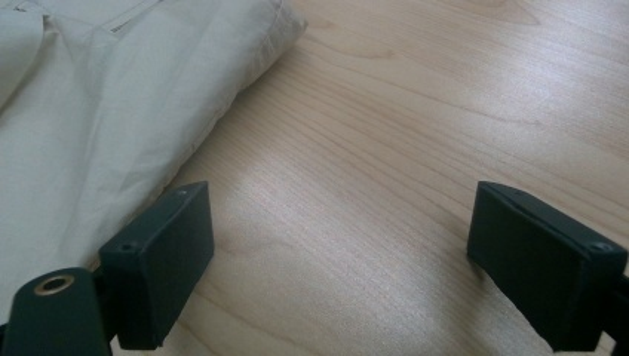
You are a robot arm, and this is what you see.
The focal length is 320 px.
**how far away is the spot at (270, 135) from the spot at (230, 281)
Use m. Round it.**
Approximately 0.05 m.

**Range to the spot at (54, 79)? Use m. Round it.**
The depth is 0.12 m.

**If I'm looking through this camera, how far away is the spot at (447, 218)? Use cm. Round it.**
Roughly 11 cm.

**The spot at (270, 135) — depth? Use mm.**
Close to 122 mm.

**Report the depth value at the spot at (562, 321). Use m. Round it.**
0.06 m.

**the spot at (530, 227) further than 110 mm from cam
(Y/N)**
N

